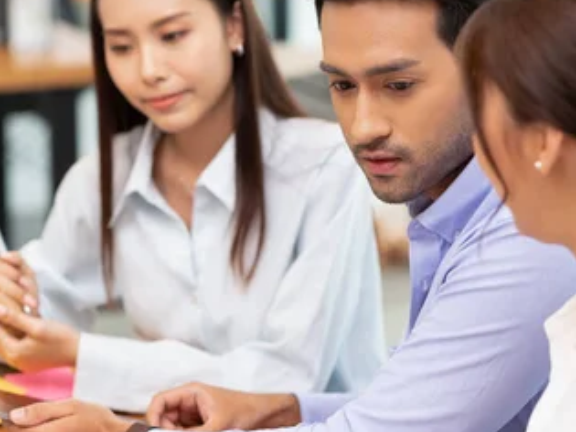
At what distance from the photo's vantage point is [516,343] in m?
1.75

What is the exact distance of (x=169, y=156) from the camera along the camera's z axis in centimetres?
251

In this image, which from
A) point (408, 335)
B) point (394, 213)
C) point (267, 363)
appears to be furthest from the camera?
point (394, 213)

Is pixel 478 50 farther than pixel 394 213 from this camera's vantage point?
No

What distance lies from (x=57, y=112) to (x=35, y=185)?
6.33 ft

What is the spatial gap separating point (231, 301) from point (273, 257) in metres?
0.09

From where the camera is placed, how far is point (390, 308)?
16.8 ft

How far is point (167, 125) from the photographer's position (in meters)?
2.43

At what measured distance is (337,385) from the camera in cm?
243

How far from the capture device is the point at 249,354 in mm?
2274

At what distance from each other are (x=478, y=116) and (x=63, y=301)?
1.21 metres

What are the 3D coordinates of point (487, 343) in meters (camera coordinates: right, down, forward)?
(0.21, 0.13, 1.75)

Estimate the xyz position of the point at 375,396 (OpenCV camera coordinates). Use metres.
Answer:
(0.09, 0.19, 1.77)

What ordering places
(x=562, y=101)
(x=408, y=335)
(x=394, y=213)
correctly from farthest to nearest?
(x=394, y=213) > (x=408, y=335) > (x=562, y=101)

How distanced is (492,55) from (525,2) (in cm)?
5

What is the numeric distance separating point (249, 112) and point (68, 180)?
0.31m

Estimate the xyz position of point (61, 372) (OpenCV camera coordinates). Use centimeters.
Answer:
(-31, 21, 228)

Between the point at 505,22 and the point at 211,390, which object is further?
the point at 211,390

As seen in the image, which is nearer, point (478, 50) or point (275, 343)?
point (478, 50)

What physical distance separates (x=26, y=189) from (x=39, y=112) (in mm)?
1542

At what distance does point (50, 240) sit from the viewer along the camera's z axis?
2538 mm

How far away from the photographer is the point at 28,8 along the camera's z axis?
4.72 meters

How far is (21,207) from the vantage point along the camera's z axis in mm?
6413
